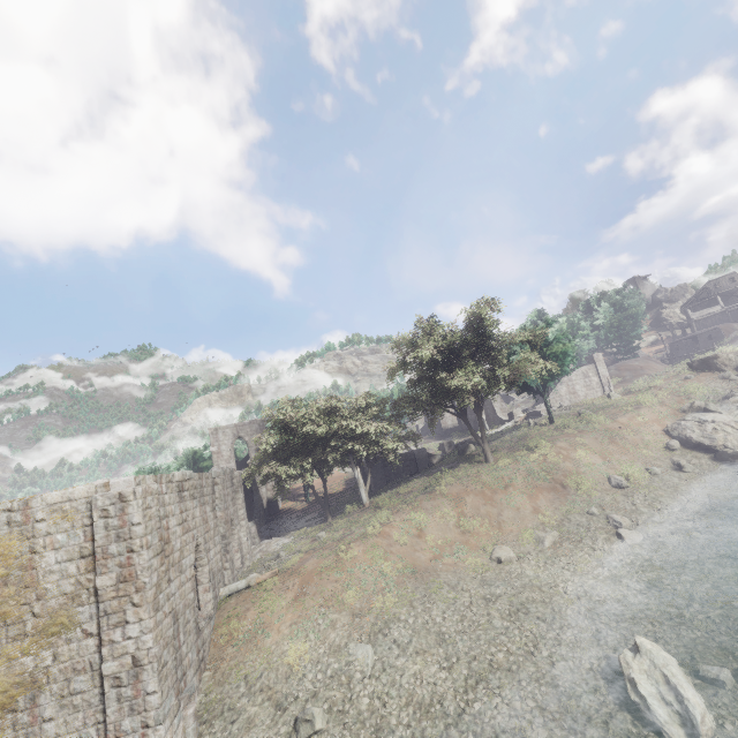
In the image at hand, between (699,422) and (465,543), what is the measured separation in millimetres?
21139

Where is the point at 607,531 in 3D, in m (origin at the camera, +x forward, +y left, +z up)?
(19.28, -12.44, -8.47)

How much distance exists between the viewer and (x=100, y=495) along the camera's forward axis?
35.7 ft

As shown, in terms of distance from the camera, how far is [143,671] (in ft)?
32.6

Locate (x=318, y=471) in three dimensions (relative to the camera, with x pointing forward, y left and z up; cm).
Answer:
(2936, 399, -812)

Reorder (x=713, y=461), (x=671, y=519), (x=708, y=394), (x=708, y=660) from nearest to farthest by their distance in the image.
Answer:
(x=708, y=660) < (x=671, y=519) < (x=713, y=461) < (x=708, y=394)

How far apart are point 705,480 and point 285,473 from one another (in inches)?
1081

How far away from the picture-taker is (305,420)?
27438 mm

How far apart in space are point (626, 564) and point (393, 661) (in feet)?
37.4

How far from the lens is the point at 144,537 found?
425 inches

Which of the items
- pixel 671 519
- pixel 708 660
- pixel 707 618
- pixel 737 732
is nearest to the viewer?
pixel 737 732

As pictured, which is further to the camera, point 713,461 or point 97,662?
point 713,461

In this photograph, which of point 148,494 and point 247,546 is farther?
point 247,546

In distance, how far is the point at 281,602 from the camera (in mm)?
16312

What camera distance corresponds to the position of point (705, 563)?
1577 cm

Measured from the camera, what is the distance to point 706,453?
25297 mm

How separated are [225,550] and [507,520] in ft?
51.7

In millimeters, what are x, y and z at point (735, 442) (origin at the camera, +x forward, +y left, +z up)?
(24547, -24355, -4871)

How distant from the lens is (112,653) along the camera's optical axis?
992cm

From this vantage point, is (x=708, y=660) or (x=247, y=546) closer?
(x=708, y=660)

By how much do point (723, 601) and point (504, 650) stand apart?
330 inches

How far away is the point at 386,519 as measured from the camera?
21922 millimetres

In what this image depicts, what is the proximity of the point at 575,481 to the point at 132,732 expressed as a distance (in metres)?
23.9
